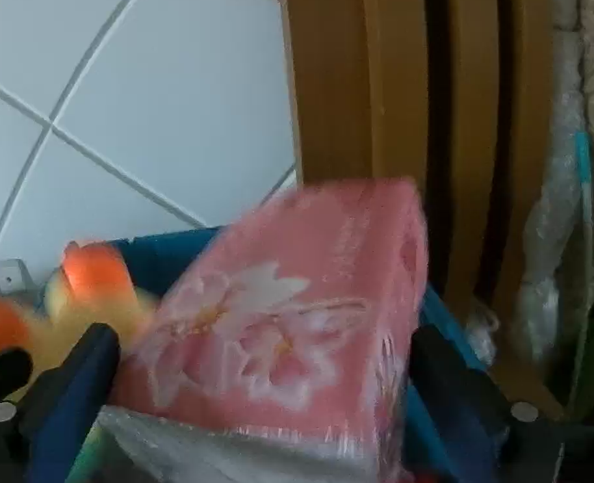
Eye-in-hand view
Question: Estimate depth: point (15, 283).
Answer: about 71.4cm

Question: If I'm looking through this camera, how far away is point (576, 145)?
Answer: about 67.9cm

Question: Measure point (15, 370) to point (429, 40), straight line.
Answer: about 65.9cm

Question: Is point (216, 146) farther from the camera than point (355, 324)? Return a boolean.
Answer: true

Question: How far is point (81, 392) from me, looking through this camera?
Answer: about 8.4cm

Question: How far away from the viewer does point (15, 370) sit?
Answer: about 13.0cm

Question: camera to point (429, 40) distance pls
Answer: about 56.2cm

